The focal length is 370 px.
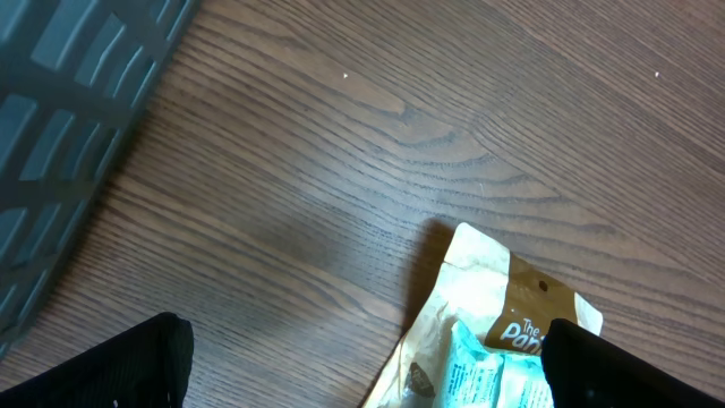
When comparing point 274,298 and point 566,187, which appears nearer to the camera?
point 274,298

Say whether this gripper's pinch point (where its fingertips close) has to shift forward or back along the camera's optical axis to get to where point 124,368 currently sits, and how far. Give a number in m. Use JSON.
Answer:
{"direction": "back", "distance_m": 0.023}

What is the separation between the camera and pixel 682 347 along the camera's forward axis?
290 millimetres

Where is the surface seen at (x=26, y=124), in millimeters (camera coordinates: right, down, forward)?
(-99, -24, 107)

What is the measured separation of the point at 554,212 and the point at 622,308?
9.6cm

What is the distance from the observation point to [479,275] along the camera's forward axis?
0.219 meters

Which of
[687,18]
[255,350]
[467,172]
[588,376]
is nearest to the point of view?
[588,376]

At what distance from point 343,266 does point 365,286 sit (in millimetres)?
20

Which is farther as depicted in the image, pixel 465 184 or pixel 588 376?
pixel 465 184

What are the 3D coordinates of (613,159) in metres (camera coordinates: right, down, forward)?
(0.188, -0.034, 0.274)

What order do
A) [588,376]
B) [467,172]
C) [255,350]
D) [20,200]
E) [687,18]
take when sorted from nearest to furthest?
[588,376]
[20,200]
[255,350]
[467,172]
[687,18]

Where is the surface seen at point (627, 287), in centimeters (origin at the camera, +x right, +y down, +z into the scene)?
(20.2, 6.3, 28.0)

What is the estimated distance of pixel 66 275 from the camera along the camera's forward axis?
21.1 cm

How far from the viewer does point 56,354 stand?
0.694 ft

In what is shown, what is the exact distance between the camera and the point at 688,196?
28.7cm

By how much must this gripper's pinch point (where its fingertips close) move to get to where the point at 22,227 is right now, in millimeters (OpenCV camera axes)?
(-122, -26, 36)

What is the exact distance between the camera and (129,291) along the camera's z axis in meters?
0.218

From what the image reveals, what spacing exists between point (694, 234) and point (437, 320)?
23.6 centimetres

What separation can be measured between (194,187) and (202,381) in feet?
0.393

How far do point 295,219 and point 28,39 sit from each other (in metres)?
0.156

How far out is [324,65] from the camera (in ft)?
0.770

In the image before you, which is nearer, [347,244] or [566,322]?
[566,322]

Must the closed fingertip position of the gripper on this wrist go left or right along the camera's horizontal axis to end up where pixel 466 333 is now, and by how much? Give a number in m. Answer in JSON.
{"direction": "right", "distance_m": 0.058}

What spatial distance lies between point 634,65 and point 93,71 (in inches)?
13.37

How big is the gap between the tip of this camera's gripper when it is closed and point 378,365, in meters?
0.168

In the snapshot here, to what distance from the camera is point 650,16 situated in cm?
27.7

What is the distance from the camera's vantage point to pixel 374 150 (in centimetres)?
24.2
